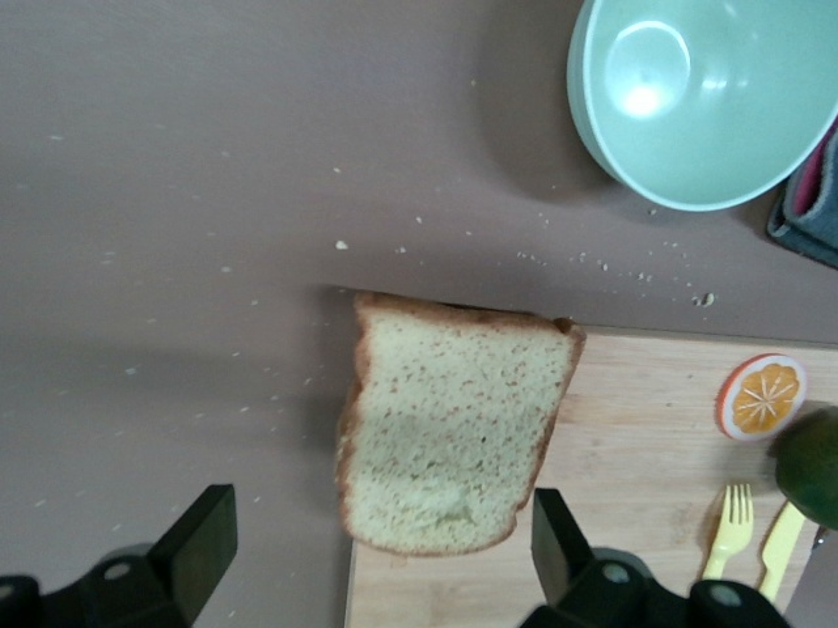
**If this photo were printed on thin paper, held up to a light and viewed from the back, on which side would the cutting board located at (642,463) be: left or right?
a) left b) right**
a

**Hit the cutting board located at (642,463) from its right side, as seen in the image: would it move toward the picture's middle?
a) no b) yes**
b

